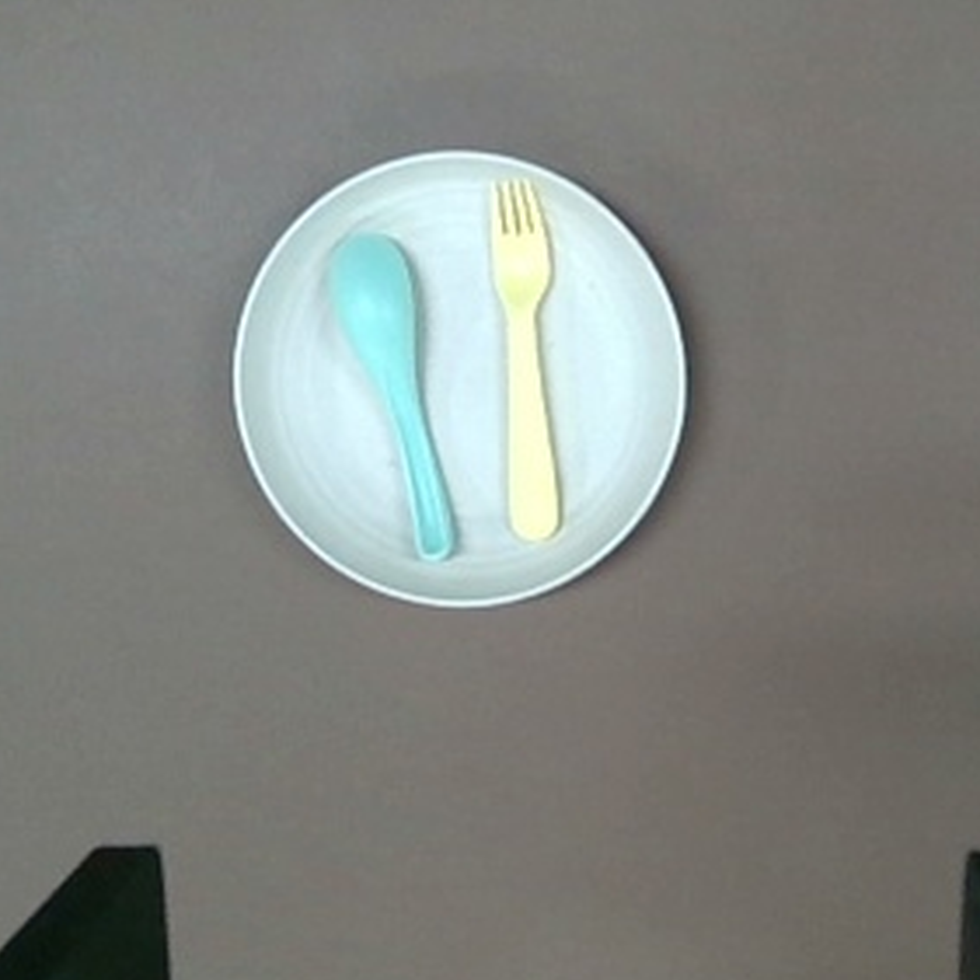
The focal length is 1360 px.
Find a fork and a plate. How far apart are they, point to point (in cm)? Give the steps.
Fork: at (517, 221), depth: about 60.0 cm
Plate: at (315, 430), depth: about 61.3 cm
Offset across the image: about 13.1 cm
Depth offset = 61.3 - 60.0 = 1.3 cm
Distance = sqrt(offset across the image^2 + depth offset^2) = sqrt(13.1^2 + 1.3^2) = 13.2 cm
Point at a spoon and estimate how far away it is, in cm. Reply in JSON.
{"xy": [371, 277], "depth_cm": 59.9}
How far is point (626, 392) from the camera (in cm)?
60.7
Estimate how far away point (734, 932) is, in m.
0.619
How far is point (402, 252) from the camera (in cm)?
60.8
